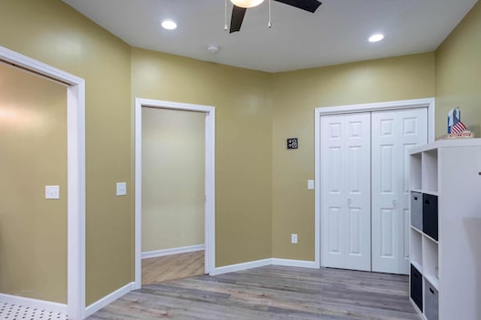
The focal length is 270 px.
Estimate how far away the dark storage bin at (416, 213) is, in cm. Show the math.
Edge pixels: (416, 191), (416, 229)
Real span ≈ 36.0 cm
Span in pixels = 229 − 191 = 38 px
Distance from the camera = focal length × real span ÷ span in pixels = 270 × 36.0 ÷ 38 = 255.8 cm
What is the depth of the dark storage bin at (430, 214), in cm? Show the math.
Edge pixels: (430, 194), (430, 237)
Real span ≈ 35.8 cm
Span in pixels = 237 − 194 = 43 px
Distance from the camera = focal length × real span ÷ span in pixels = 270 × 35.8 ÷ 43 = 224.8 cm
